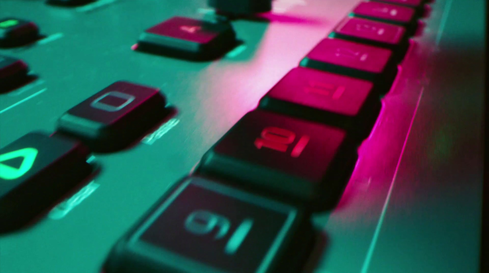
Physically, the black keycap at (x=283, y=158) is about 14 millimetres in length.
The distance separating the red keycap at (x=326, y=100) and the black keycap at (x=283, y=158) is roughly 14 millimetres.
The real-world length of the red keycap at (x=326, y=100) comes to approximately 13 millimetres.
